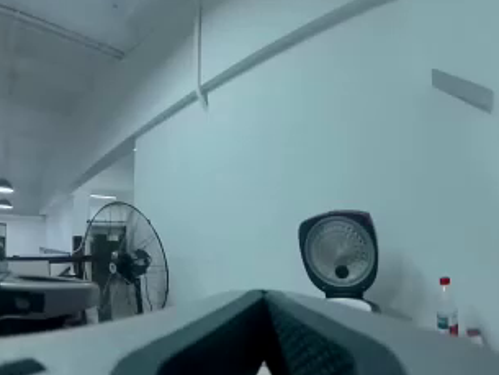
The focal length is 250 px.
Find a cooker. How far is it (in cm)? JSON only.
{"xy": [339, 256], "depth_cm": 76.3}
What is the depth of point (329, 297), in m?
0.755
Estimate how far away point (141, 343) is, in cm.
6.3
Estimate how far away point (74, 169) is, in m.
3.290
